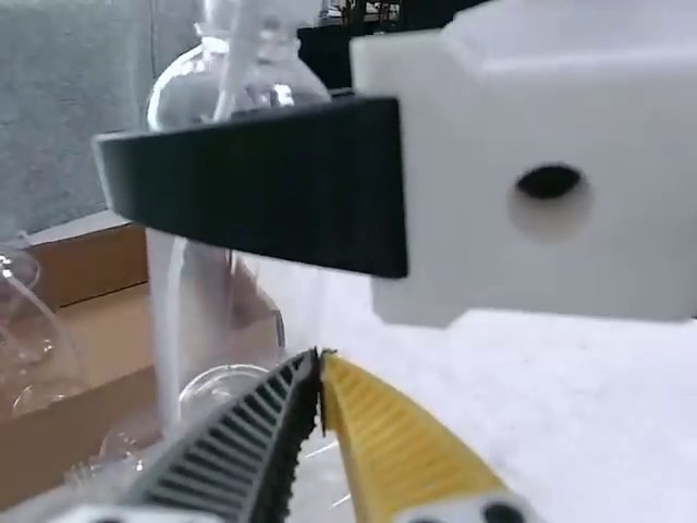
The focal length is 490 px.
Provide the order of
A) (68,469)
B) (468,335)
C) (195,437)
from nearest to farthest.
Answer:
(195,437), (68,469), (468,335)

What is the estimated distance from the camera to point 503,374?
0.30 meters

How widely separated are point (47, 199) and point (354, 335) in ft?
0.95

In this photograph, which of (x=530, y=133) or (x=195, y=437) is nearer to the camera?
(x=530, y=133)

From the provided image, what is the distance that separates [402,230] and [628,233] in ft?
0.09

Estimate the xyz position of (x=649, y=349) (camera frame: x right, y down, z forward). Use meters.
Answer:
(0.190, 0.054, 0.312)

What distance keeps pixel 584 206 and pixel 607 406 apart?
25.9 cm

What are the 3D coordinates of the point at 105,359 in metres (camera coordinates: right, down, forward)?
(-0.153, 0.060, 0.310)

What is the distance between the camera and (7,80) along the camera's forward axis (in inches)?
14.02

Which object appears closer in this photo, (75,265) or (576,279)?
(576,279)

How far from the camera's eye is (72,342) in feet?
1.06

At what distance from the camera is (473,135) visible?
6.2cm

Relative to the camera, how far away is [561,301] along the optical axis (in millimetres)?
67

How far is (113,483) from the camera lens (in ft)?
0.78

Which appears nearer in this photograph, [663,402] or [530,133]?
[530,133]

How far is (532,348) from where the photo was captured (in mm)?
316

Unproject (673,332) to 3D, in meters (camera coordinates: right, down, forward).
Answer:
(0.213, 0.045, 0.324)

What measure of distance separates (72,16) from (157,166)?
38.9 cm

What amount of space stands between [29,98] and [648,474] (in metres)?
0.47

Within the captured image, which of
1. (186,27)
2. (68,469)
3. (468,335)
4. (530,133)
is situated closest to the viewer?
(530,133)

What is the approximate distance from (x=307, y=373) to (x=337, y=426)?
15 mm

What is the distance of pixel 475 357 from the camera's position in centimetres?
31.1

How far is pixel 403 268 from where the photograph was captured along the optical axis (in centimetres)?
7.0
